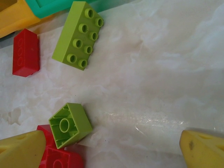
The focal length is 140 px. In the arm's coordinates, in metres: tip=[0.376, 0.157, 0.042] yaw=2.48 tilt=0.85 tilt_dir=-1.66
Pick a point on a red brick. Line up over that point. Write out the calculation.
Red brick: at (25, 52)
Spot straight below the gripper: (131, 133)
Error right in the picture ~ -0.143 m
Error up in the picture ~ 0.103 m
Picture right, in the arm's axes = (cos(yaw), sin(yaw)) = (cos(2.48), sin(2.48)) = (-0.789, 0.614)
Picture up, in the arm's axes = (-sin(yaw), cos(yaw)) = (-0.614, -0.789)
Move = error right * picture right + error up * picture up = -0.143 * (-0.789, 0.614) + 0.103 * (-0.614, -0.789) = (0.050, -0.169) m
New position = tip + move = (0.376, 0.157) + (0.050, -0.169) = (0.426, -0.012) m
Distance to move = sqrt(0.050**2 + (-0.169)**2) = 0.176 m
Lined up to begin with (within 0.02 m)? 0.176 >= 0.02, so no
